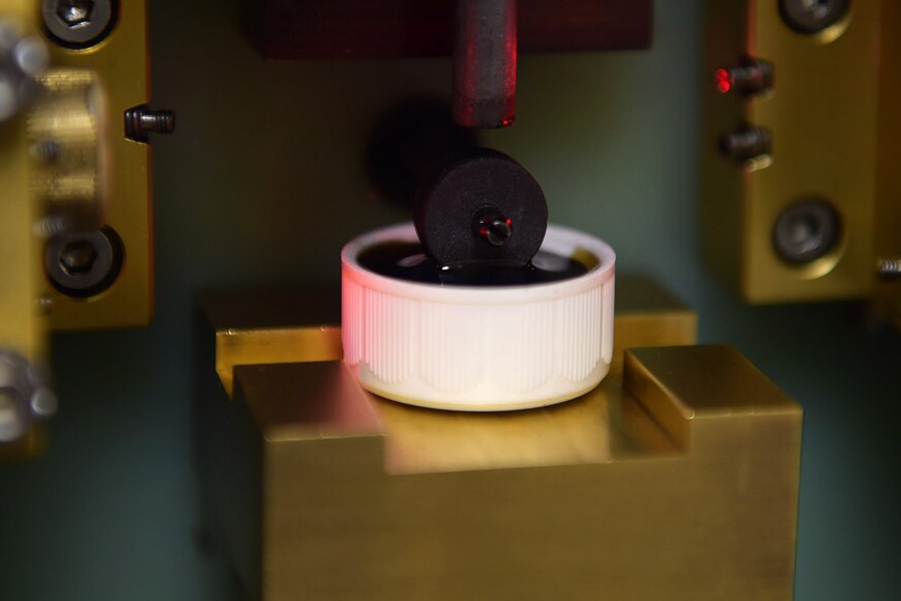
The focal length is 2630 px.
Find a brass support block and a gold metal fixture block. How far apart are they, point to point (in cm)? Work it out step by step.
Brass support block: pixel (500, 483), depth ≈ 28.8 cm
Gold metal fixture block: pixel (120, 95), depth ≈ 31.1 cm
Difference across the image ≈ 6.3 cm
Depth difference = 31.1 - 28.8 = 2.3 cm
Total distance = sqrt(difference across the image^2 + depth difference^2) = sqrt(6.3^2 + 2.3^2) = 6.7 cm
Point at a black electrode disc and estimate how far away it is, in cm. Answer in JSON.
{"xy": [481, 211], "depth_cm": 30.3}
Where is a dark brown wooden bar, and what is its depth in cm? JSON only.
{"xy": [428, 8], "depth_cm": 31.0}
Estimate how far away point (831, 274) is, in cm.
33.9
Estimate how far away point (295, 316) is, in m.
0.322
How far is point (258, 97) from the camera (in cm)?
32.8
